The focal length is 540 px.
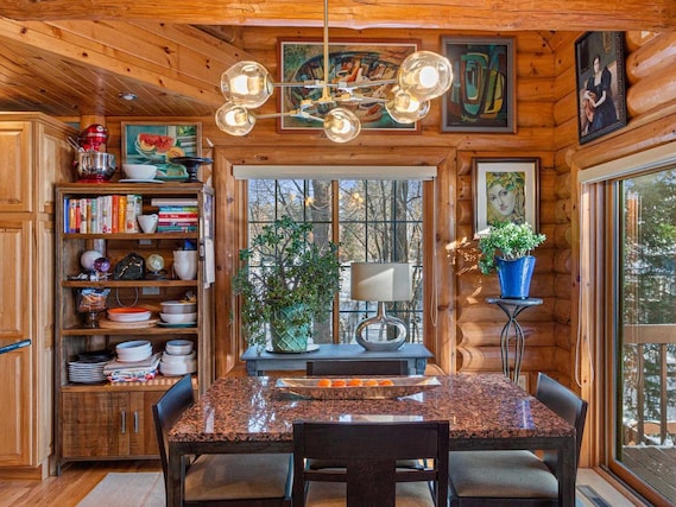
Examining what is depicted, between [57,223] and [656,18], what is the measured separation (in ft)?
11.4

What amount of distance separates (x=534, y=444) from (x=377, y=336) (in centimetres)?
179

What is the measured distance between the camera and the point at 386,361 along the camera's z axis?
277 centimetres

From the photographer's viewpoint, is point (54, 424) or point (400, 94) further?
point (54, 424)

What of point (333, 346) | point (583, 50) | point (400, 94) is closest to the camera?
point (400, 94)

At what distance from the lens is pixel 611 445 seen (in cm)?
338

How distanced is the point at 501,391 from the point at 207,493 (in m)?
1.29

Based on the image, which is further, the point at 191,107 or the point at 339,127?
the point at 191,107

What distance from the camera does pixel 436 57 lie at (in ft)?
5.64

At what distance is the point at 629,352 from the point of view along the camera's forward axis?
125 inches

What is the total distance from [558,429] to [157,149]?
10.1ft

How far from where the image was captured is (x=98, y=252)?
3721 mm

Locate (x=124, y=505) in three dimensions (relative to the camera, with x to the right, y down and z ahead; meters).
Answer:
(-1.20, 1.41, 3.06)

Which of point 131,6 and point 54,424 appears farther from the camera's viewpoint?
point 54,424

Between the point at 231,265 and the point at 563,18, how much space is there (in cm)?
256

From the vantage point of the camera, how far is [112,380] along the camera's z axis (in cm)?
349

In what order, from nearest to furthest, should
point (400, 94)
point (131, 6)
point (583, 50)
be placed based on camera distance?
point (400, 94)
point (131, 6)
point (583, 50)

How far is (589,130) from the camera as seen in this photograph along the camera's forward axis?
3213mm

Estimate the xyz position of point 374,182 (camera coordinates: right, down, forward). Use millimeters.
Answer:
(275, -530, 4019)

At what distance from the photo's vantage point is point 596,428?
11.3 ft

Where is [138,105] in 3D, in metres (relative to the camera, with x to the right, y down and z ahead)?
(-1.29, -0.96, 3.54)

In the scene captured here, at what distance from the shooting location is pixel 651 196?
2.94 m

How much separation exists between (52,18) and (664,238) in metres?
3.15
